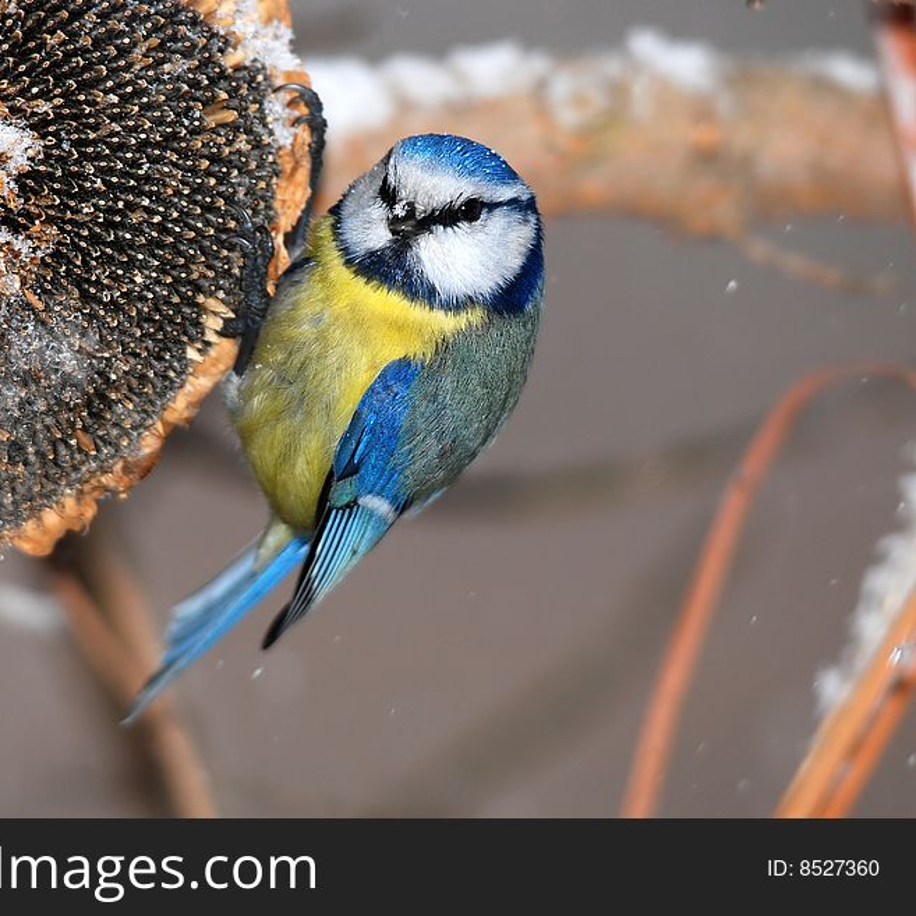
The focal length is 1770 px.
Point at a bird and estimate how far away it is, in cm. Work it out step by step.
Position in the image: (375, 372)
Opposite edges: (133, 720), (497, 155)
Size in pixels = sqrt((497 - 133)**2 + (720 - 155)**2) = 672 px
Real size ~ 10.7 cm
Depth = focal length * real size / size in pixels = 1770 * 10.7 / 672 = 28.2 cm
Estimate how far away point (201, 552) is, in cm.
40.7
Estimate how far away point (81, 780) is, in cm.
40.5
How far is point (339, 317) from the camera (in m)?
0.277
